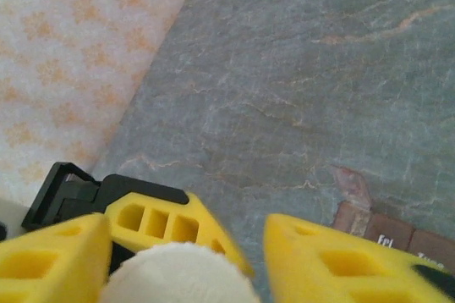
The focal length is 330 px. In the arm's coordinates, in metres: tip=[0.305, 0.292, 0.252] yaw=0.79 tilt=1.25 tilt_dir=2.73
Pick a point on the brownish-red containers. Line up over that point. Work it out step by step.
Brownish-red containers: at (395, 230)
Going straight down, the gripper lands at: (446, 296)
Error right in the image ≈ -0.008 m
Error up in the image ≈ 0.040 m
Image right, in the arm's axes = (cos(yaw), sin(yaw)) = (cos(0.79), sin(0.79)) = (0.704, 0.710)
Image up, in the arm's axes = (-sin(yaw), cos(yaw)) = (-0.710, 0.704)
Move = error right · image right + error up · image up = -0.008 · (0.704, 0.710) + 0.040 · (-0.710, 0.704) = (-0.034, 0.022) m
New position = tip + move = (0.305, 0.292) + (-0.034, 0.022) = (0.271, 0.314) m
Length of the move = √((-0.034)² + 0.022²) = 0.040 m
Lined up before the move (within 0.02 m)? 0.040 ≥ 0.02, so no
